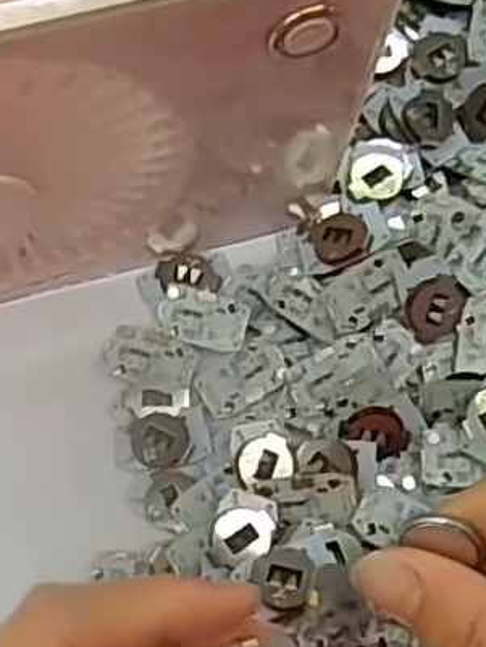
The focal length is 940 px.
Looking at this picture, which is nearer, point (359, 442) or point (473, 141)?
point (359, 442)

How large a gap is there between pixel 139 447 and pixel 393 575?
10.6cm

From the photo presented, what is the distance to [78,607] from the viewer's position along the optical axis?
19.2cm

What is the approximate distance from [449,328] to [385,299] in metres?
0.022

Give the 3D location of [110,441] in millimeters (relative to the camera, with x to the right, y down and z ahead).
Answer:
(-43, 38, 300)

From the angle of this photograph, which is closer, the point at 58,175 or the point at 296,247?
the point at 58,175

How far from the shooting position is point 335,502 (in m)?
0.281

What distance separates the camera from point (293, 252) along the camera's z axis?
0.322 m

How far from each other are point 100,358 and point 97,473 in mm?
37

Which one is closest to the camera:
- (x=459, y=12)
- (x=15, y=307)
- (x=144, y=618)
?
(x=144, y=618)

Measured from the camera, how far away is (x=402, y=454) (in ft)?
0.980

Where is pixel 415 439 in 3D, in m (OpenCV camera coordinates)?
(0.054, 0.036, 0.296)

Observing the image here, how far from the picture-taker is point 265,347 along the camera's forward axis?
1.012 feet

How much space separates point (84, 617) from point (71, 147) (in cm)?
13.5

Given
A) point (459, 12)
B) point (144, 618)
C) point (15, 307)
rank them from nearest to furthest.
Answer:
point (144, 618)
point (15, 307)
point (459, 12)

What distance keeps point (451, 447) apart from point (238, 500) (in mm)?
68

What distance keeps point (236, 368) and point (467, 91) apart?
130 mm

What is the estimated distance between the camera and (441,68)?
34.2 cm

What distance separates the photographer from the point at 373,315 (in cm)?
30.5

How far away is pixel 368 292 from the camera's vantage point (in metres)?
0.304

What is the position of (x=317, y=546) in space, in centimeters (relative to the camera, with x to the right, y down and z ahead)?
(2.1, 6.5, 27.2)

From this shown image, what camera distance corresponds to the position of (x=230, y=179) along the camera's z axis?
326 mm
